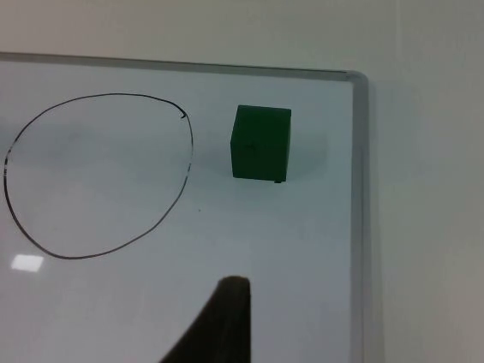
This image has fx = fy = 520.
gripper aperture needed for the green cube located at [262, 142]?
The green cube located at [262, 142] is approximately 5.1 cm in width.
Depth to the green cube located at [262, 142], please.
The camera depth at the green cube located at [262, 142] is 44.8 cm.
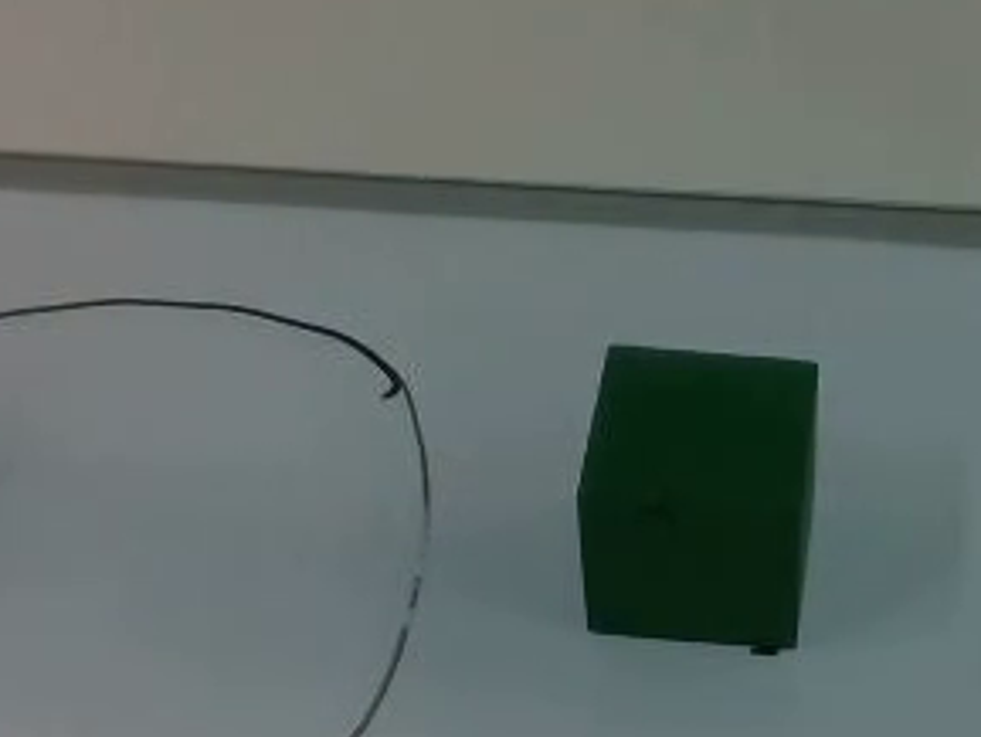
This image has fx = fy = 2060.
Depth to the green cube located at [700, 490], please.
The camera depth at the green cube located at [700, 490] is 44.9 cm.
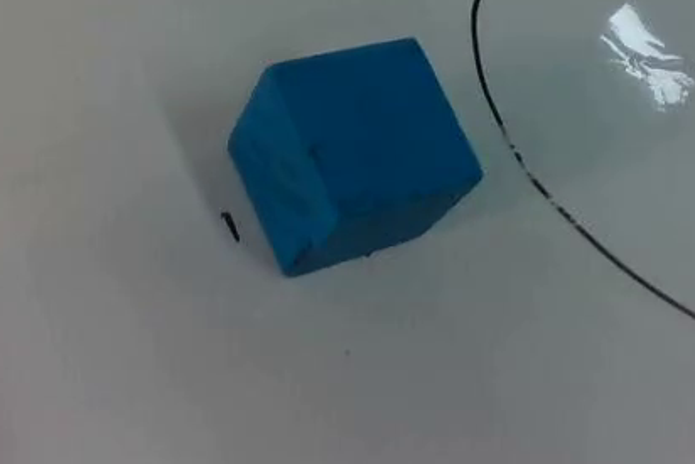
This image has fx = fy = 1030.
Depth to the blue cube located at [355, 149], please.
The camera depth at the blue cube located at [355, 149] is 28.1 cm.
